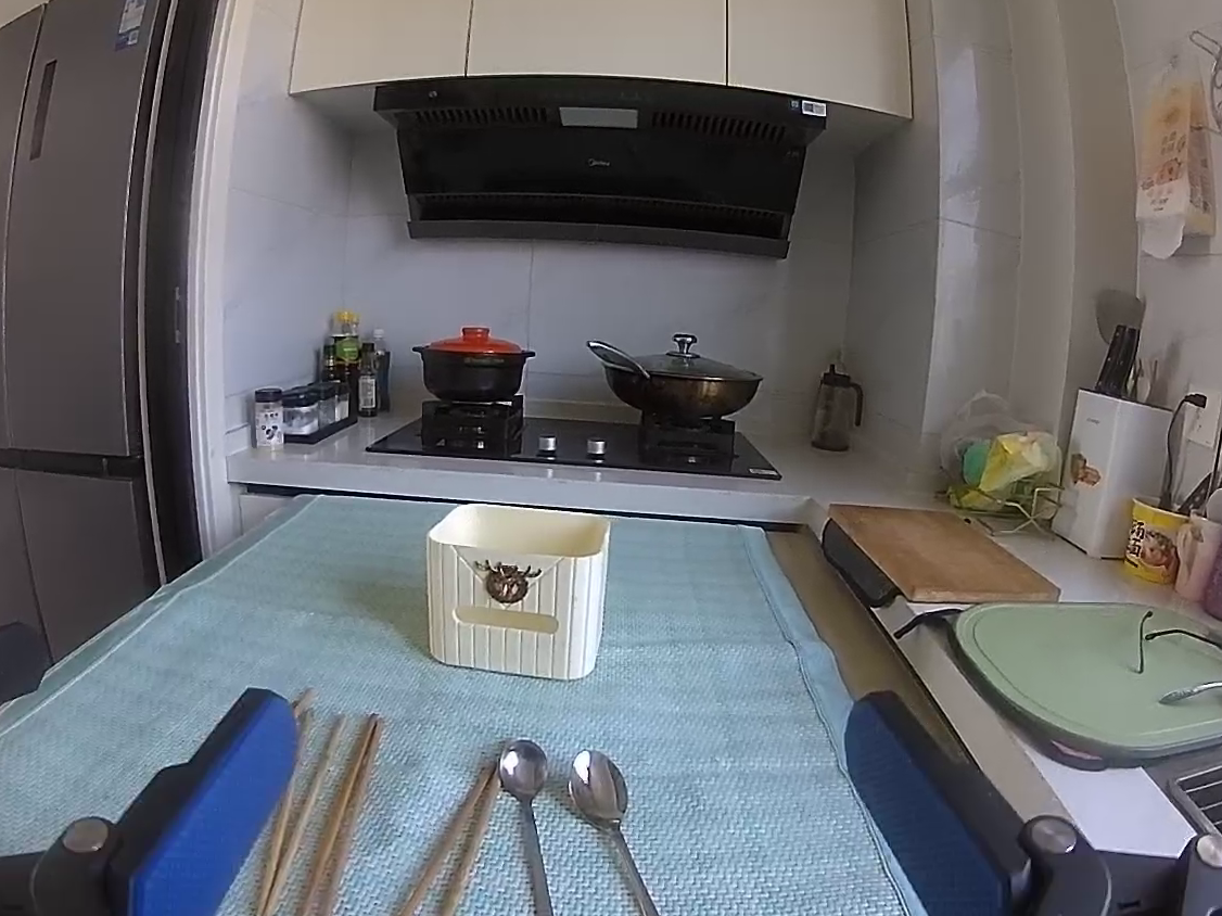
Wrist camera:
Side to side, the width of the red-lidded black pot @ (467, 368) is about 0.21 m.
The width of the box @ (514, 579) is 0.16 m.
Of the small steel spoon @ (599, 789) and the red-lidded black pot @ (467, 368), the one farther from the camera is the red-lidded black pot.
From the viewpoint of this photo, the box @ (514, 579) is 0.58 m away.
